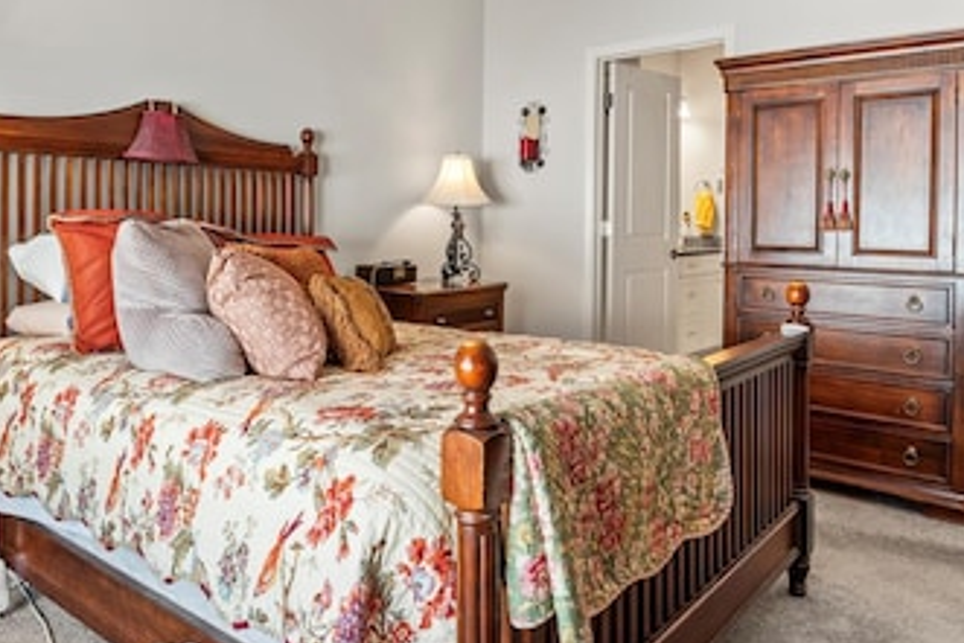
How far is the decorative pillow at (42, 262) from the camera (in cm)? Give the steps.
Endpoints: (49, 231), (49, 299)
True size ≈ 23.5 cm
Apparent size = 299 − 231 = 68 px
Focal length ≈ 800 px
Distance from the camera = focal length × true size / apparent size = 800 × 23.5 / 68 = 276.5 cm
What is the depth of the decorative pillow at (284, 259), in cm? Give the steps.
Endpoints: (225, 247), (334, 272)
True size ≈ 38.1 cm
Apparent size = √((334 − 225)² + (272 − 247)²) = 112 px
Distance from the camera = focal length × true size / apparent size = 800 × 38.1 / 112 = 272.1 cm
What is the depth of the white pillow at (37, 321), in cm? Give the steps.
Endpoints: (6, 317), (71, 320)
True size ≈ 21.9 cm
Apparent size = √((71 − 6)² + (320 − 317)²) = 65 px
Distance from the camera = focal length × true size / apparent size = 800 × 21.9 / 65 = 269.5 cm
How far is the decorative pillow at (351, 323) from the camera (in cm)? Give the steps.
Endpoints: (336, 274), (375, 371)
True size ≈ 30.5 cm
Apparent size = √((375 − 336)² + (371 − 274)²) = 105 px
Distance from the camera = focal length × true size / apparent size = 800 × 30.5 / 105 = 232.4 cm
